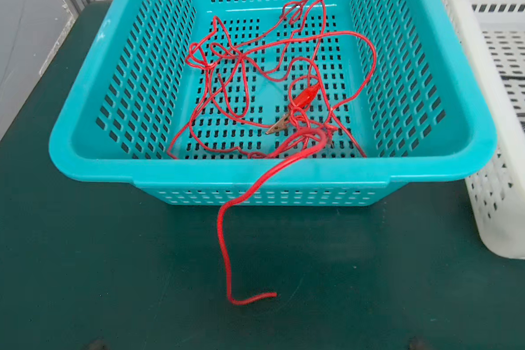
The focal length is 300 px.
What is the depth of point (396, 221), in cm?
25.1
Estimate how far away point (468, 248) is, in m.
0.236
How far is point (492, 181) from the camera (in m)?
0.197
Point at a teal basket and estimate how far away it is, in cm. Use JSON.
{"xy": [249, 173], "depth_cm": 16.2}
